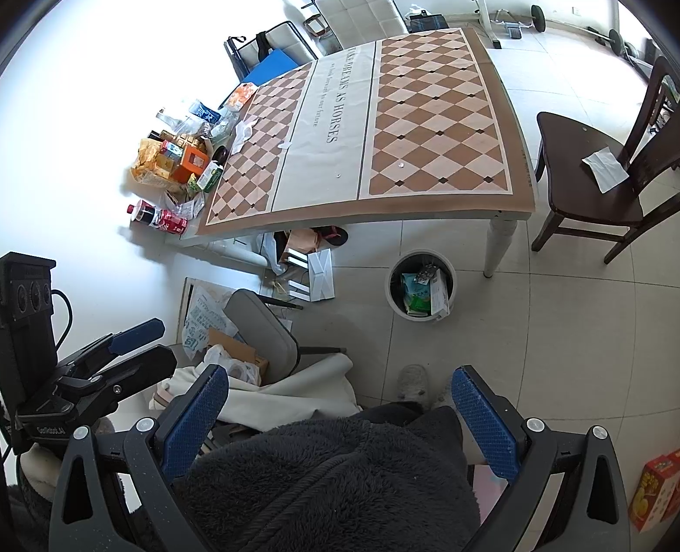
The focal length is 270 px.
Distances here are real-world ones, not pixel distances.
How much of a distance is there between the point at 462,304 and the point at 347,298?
0.530m

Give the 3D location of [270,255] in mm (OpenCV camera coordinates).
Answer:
(-347, -103, 1314)

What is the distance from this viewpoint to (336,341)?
124.0cm

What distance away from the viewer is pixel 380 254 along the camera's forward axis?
4.086 ft

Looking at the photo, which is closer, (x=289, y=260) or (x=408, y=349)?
(x=408, y=349)

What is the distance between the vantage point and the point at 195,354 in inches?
32.47

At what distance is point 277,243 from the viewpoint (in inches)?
51.87

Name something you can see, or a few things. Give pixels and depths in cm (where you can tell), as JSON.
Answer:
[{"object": "grey chair", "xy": [263, 330], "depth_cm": 90.4}, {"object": "red box", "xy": [658, 490]}]

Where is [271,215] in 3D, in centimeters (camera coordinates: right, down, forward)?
(-15.7, -14.2, 60.0)

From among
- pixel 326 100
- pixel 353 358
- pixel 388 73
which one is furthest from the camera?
pixel 353 358

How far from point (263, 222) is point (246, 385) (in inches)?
18.03

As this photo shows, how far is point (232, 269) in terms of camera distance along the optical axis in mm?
1243

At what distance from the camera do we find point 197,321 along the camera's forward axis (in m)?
0.811

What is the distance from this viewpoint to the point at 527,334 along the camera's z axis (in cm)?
84.7

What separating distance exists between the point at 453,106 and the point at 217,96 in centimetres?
117.4

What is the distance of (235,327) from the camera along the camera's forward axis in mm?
880

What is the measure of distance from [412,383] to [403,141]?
847 mm

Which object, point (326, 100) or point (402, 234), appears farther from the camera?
point (402, 234)
